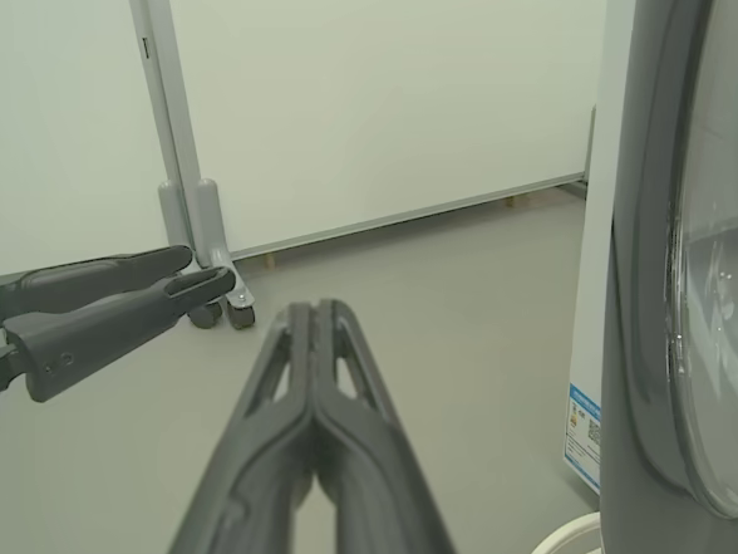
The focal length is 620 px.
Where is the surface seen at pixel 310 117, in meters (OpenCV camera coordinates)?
(-0.110, -0.294, 1.123)

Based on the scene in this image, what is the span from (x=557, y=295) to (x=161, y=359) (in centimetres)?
73.1

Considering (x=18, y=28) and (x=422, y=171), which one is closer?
(x=18, y=28)

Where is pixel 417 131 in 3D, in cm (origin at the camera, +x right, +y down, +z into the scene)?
(9.1, -28.5, 121.0)

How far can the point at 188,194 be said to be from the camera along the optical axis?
3.628 feet

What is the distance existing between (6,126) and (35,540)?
2.108 feet

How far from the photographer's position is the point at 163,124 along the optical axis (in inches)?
40.91

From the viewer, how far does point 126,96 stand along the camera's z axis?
39.34 inches

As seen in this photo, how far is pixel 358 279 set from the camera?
50.89 inches

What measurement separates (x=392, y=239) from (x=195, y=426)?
2.364ft

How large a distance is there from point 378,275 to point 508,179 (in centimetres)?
34.7

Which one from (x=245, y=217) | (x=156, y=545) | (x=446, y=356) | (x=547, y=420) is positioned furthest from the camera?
(x=245, y=217)

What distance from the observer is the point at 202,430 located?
0.886m

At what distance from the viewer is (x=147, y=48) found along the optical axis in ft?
3.201

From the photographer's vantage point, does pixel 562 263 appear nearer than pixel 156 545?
No

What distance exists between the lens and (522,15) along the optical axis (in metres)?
1.176

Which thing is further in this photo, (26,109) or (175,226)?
(175,226)

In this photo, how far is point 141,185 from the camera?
3.526 feet

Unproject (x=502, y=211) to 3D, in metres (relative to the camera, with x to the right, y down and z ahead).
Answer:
(0.331, -0.164, 1.582)

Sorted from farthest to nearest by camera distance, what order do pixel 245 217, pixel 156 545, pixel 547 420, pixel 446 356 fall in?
1. pixel 245 217
2. pixel 446 356
3. pixel 547 420
4. pixel 156 545

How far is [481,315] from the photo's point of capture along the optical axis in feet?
3.734

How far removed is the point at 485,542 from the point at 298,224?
696 mm

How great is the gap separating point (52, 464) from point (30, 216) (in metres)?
0.442
